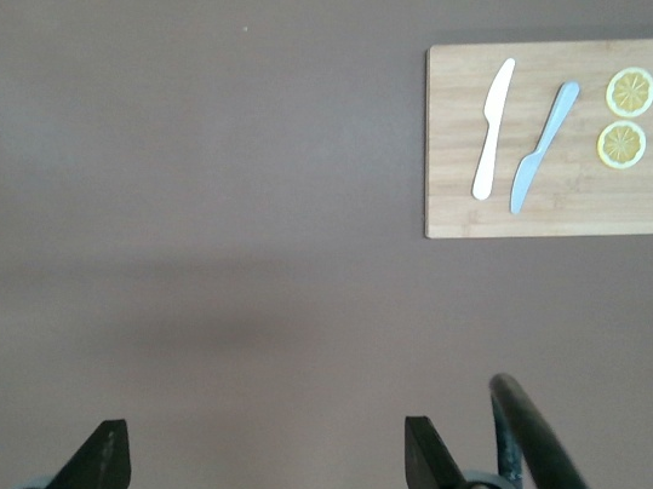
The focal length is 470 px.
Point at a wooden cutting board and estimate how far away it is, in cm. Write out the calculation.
Pixel: (578, 196)
Opposite edges: (551, 42), (555, 235)
Apparent span = sqrt((555 - 551)^2 + (235 - 42)^2) = 193 px
Real span ≈ 23.8 cm
Depth = focal length * real span / apparent span = 470 * 23.8 / 193 = 58.0 cm
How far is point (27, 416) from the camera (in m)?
0.662
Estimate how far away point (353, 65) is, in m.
0.588
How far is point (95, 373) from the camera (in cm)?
65.0
